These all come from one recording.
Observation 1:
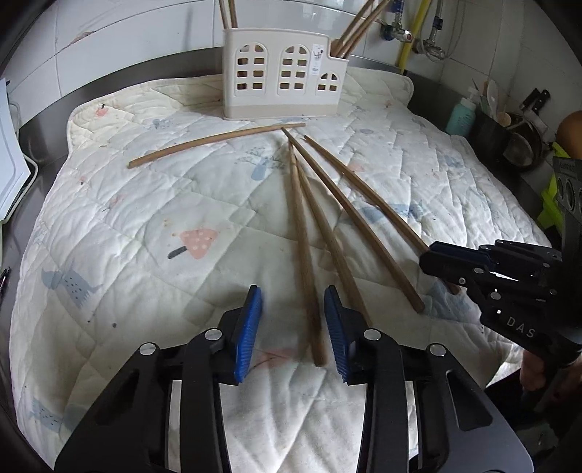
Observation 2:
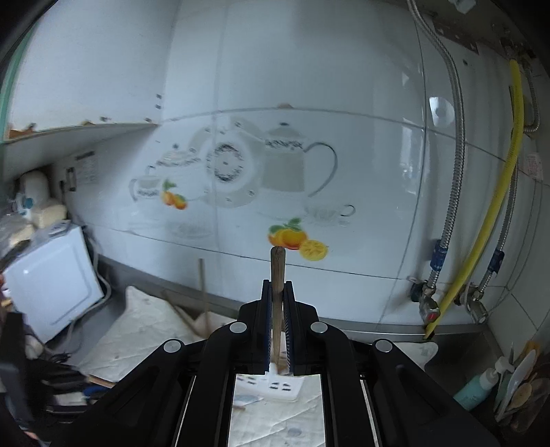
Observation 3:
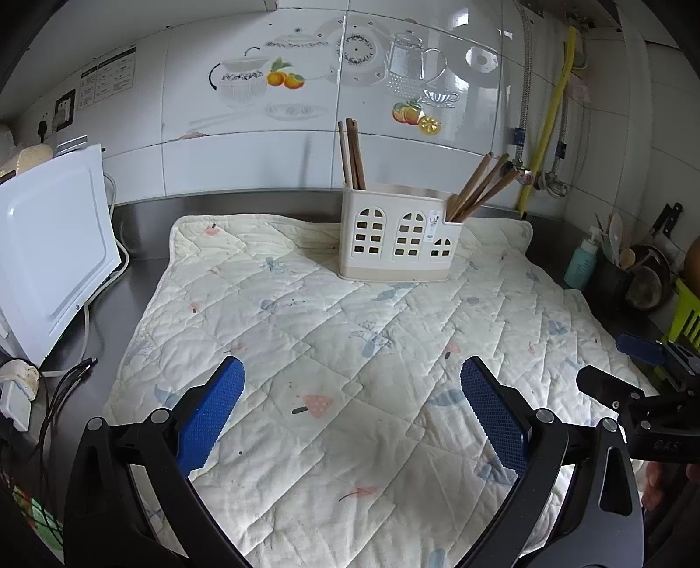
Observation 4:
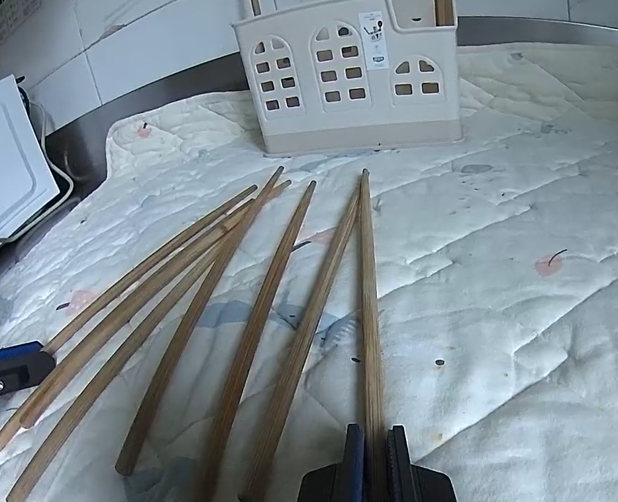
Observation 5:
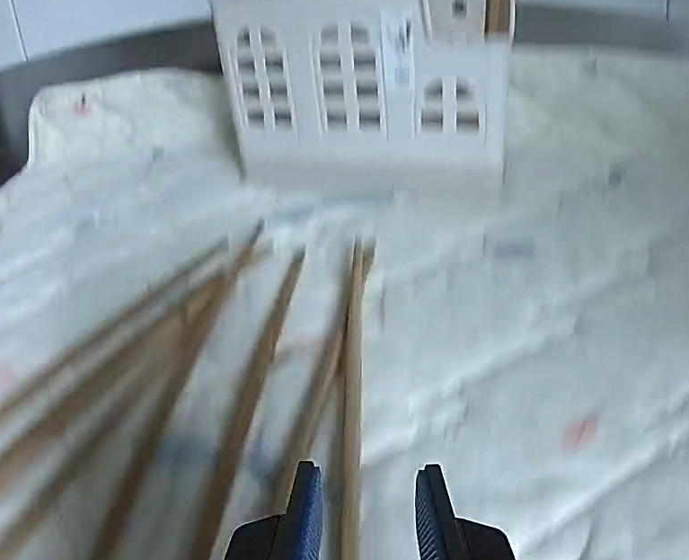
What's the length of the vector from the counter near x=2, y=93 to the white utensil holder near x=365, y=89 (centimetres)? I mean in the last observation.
It's about 51.4 cm.
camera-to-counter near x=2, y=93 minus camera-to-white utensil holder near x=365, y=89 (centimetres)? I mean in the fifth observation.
23.8 cm behind.
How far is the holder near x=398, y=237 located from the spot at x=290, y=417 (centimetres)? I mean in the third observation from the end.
It comes to 28.6 cm.
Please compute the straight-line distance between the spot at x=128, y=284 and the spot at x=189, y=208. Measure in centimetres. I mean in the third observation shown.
Roughly 18.6 cm in a straight line.
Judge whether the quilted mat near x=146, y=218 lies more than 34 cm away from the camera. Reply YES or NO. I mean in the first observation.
NO
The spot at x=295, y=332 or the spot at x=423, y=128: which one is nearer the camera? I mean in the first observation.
That would be the spot at x=295, y=332.
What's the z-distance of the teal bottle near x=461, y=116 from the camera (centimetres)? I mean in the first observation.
Roughly 39.4 cm from the viewpoint.
